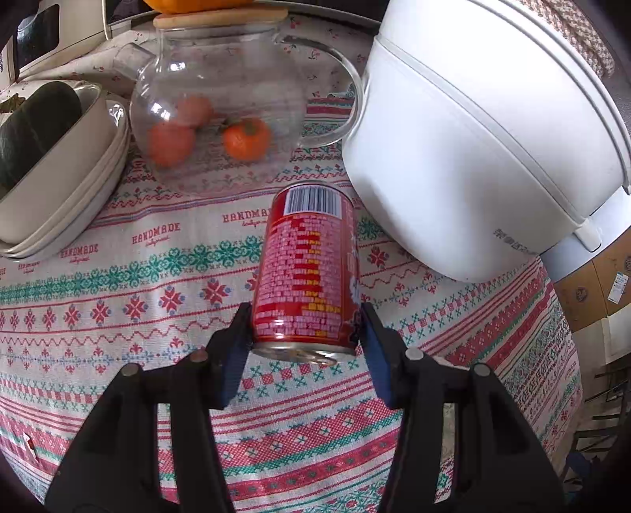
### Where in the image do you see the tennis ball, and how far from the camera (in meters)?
No tennis ball in view, so I can't say.

### whats closer to the camera pixel (433, 314) or pixel (155, 317)
pixel (155, 317)

### How far is it from pixel (258, 70) over to pixel (164, 170)?
0.105 m

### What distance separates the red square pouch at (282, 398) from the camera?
I can't see the red square pouch here.

### Would the patterned tablecloth at (118, 316) be farther from the viewpoint than pixel (136, 231)?
nope

### Camera-to-white electric pot at (473, 130) range?
0.080 m

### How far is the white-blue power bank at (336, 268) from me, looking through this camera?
I'd need a view that shows the white-blue power bank, and this one doesn't.

